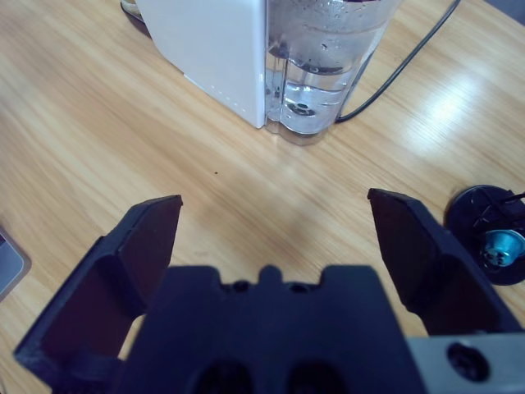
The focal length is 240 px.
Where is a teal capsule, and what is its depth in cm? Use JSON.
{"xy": [498, 247], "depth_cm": 22.8}
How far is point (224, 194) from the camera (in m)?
0.272
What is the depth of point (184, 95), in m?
0.304
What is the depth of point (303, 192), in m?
0.274
